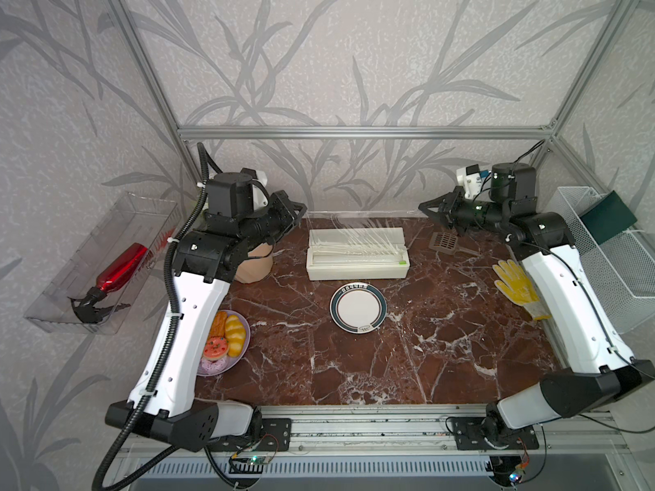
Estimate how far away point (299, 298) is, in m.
1.004
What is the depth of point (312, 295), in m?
1.015
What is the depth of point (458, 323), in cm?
95.2
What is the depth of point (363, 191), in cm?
117.6
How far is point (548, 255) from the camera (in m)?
0.453
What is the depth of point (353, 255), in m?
0.987
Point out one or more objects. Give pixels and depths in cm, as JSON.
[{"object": "white plate green rim", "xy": [358, 307], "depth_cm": 97.5}]
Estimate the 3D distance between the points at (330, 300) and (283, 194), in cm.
50.0
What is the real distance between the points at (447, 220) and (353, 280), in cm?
51.3
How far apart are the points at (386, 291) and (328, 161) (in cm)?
50.0
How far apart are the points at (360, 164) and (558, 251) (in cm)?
74.8
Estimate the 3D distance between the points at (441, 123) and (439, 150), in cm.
10.2
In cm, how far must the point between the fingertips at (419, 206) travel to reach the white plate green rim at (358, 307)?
43.1
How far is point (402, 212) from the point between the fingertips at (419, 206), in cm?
4.7
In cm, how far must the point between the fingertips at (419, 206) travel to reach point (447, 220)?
9.4
